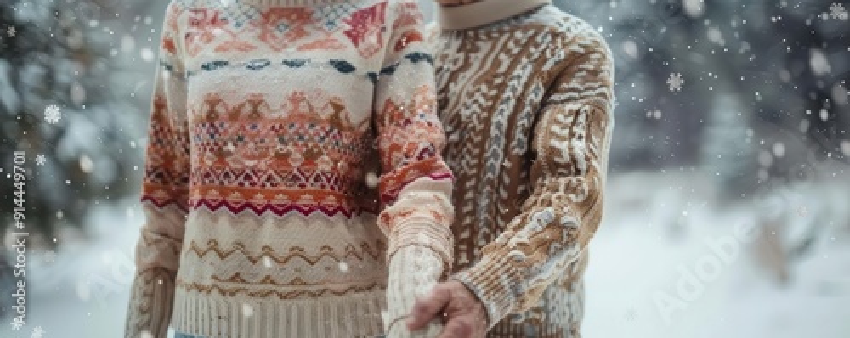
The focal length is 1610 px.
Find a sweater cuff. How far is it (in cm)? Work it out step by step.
Pixel: (493, 286)
Endpoints: (481, 260), (507, 315)
Apparent size = √((507 - 481)² + (315 - 260)²) = 61 px
Actual size ≈ 9.0 cm
Distance = focal length × actual size / apparent size = 1610 × 9.0 / 61 = 237.5 cm
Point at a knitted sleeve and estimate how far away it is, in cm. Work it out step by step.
Pixel: (555, 187)
Endpoints: (493, 323), (606, 48)
Apparent size = √((606 - 493)² + (323 - 48)²) = 297 px
Actual size ≈ 48.4 cm
Distance = focal length × actual size / apparent size = 1610 × 48.4 / 297 = 262.4 cm
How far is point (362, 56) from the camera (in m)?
2.67
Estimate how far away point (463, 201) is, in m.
2.84
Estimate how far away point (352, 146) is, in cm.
268.2
